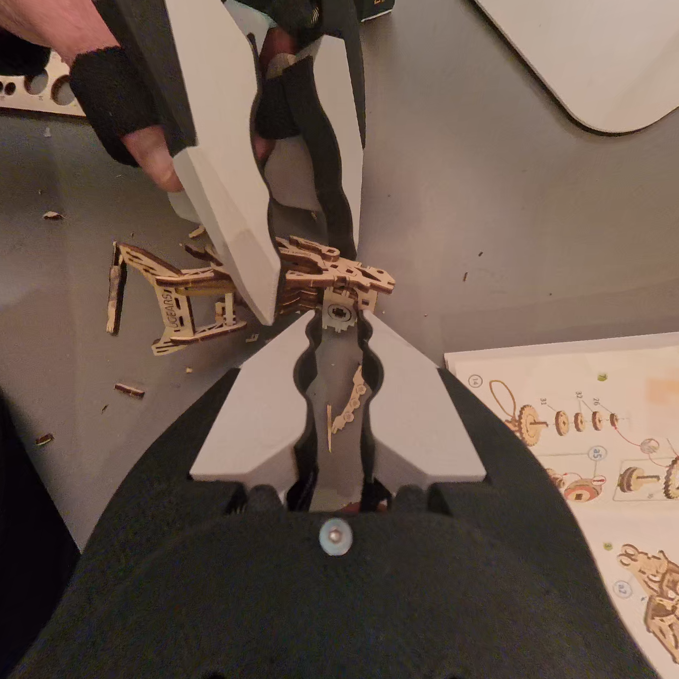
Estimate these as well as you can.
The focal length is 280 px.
Q1. Now determine: the point at <333, 56> or the point at <502, 327>, which is farther from the camera? Answer in a sentence.
A1. Looking at the point at <333, 56> and the point at <502, 327>, the one further back is the point at <502, 327>.

Q2. Camera-to-point at <283, 419> range (mm)? Answer in a sentence.
A2. From where the picture was taken, the point at <283, 419> is about 76 mm away.

Q3. Looking at this photo, what's the depth of the point at <134, 298> (mm)? Answer in a sentence.
A3. The point at <134, 298> has a depth from the camera of 185 mm.

Q4. From the point at <500, 67>, how far is the point at <655, 630> (mm)? Answer in a sentence.
A4. In the real scene, the point at <500, 67> and the point at <655, 630> are separated by 294 mm, point to point.

Q5. From the camera, how far is the point at <655, 630> (mm)? Answer in a sentence.
A5. The point at <655, 630> appears at a camera distance of 132 mm.

Q6. How much farther away does the point at <500, 67> sit than the point at <210, 162> (mm)? Answer in a sentence.
A6. The extra depth of the point at <500, 67> over the point at <210, 162> is 75 mm.

Q7. Report the point-to-point distance between the point at <134, 298> and the point at <283, 419>. (Unit: mm) Answer in a sentence.
A7. The distance of the point at <134, 298> from the point at <283, 419> is about 168 mm.

Q8. How long would a straight line from the point at <502, 327> to the point at <333, 56> be (mm)? Answer in a sentence.
A8. As the crow flies, the point at <502, 327> to the point at <333, 56> is 147 mm.

